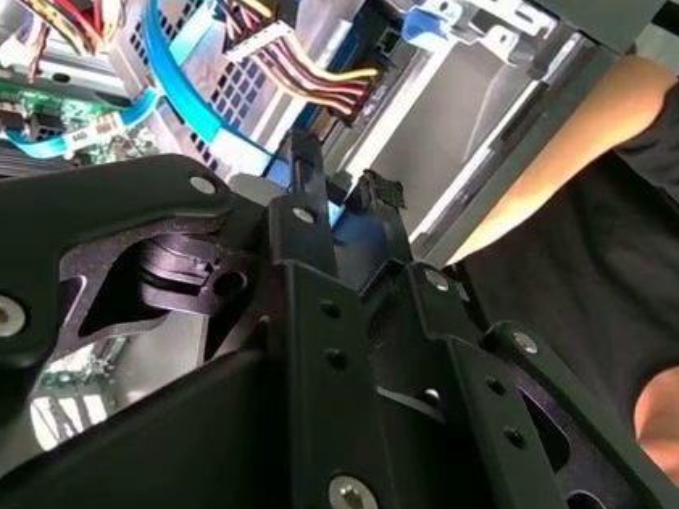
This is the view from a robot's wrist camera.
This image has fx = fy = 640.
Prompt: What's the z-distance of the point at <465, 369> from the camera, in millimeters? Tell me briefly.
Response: The distance from the camera to the point at <465, 369> is 96 mm.

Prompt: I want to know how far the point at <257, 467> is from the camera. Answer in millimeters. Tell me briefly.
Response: Measured from the camera, the point at <257, 467> is 72 mm away.

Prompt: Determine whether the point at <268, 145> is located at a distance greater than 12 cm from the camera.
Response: yep

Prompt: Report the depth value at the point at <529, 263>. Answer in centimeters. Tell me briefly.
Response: Measured from the camera, the point at <529, 263> is 83.1 cm away.

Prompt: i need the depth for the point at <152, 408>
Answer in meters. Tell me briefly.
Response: In this image, the depth of the point at <152, 408> is roughly 0.071 m.

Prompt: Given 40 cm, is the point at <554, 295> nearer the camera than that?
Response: nope

